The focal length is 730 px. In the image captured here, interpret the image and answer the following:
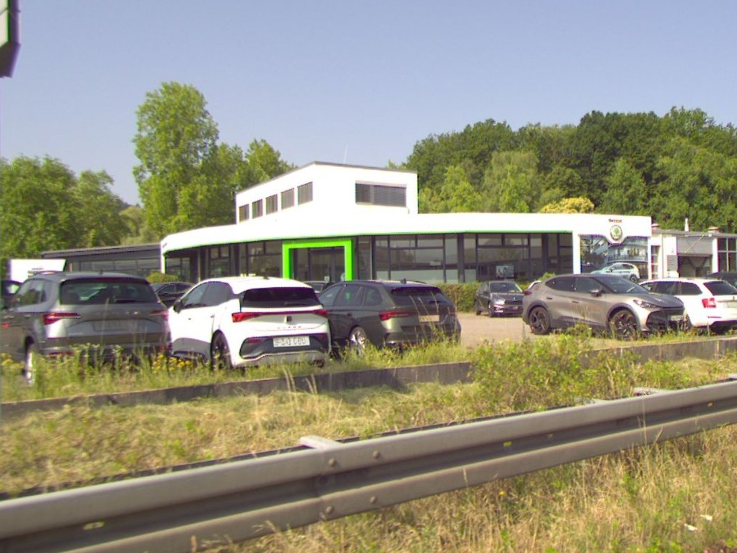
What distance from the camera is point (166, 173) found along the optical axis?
2741 inches

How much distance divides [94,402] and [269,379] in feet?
6.82

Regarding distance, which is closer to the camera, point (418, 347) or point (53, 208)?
point (418, 347)

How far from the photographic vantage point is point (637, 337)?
14391mm

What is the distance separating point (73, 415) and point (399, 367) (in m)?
4.35

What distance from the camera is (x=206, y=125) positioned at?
71805 millimetres

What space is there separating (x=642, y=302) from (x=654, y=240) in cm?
3261

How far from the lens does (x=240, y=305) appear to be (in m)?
11.4

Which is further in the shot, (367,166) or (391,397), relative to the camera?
(367,166)

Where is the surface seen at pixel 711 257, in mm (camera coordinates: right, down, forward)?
(24528, -1303, 49777)

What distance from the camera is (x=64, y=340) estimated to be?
9288mm

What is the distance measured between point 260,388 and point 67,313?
2750mm

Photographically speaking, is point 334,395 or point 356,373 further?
point 356,373

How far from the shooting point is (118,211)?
68.1 metres

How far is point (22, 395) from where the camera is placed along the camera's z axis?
27.7ft

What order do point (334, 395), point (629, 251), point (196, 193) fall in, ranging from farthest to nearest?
point (196, 193), point (629, 251), point (334, 395)

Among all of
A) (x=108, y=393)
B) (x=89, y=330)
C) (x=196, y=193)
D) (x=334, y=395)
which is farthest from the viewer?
(x=196, y=193)

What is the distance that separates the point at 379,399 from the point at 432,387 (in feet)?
4.33

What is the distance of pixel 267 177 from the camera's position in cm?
7587

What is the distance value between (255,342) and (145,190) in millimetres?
62050

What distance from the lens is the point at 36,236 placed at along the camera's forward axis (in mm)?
61008

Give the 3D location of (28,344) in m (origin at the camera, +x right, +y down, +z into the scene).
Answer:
(-4.70, 0.92, 10.70)

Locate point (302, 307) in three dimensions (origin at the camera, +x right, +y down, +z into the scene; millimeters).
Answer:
(-1010, 477, 11636)
